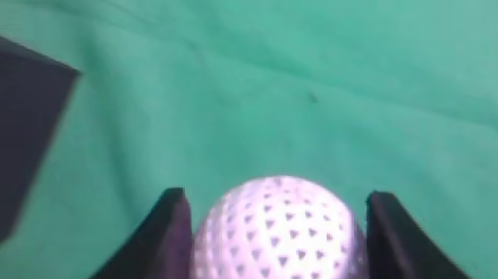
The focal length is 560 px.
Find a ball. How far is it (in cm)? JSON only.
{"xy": [272, 270], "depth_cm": 9.9}
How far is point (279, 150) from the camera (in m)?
0.250
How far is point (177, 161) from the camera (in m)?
0.250
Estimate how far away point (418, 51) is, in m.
0.252
